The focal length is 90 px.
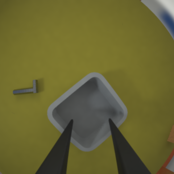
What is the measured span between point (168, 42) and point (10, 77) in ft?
2.000

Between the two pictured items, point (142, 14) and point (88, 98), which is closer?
point (88, 98)

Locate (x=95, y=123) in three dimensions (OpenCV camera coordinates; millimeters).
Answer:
(15, 64, 146)

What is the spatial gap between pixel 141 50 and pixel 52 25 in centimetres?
23.7

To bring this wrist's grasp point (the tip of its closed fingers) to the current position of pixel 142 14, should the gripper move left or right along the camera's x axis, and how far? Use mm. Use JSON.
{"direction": "right", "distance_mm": 238}

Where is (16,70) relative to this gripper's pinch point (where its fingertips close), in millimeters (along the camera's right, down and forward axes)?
(-143, -79, 14)

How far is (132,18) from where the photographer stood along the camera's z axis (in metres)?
0.208

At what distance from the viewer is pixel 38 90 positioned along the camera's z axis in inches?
5.33

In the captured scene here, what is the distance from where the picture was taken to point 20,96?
127 millimetres

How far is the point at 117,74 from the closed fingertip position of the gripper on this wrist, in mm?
104

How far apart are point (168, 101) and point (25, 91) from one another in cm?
39.2

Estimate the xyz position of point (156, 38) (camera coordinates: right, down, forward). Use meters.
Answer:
(0.267, -0.191, 0.226)

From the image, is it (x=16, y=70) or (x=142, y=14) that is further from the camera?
(x=142, y=14)

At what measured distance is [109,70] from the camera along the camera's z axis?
6.49 inches

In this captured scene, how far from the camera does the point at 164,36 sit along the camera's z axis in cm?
25.3

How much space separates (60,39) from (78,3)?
15.5 centimetres

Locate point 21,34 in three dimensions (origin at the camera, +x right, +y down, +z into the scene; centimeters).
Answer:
(-15.0, -12.0, 13.5)

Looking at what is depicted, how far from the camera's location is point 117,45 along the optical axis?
17.6cm

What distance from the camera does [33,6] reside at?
0.144 metres

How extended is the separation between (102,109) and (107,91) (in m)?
0.040

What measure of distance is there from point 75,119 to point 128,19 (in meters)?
0.322

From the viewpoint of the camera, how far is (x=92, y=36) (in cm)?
16.6

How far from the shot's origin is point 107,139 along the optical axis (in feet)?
0.491
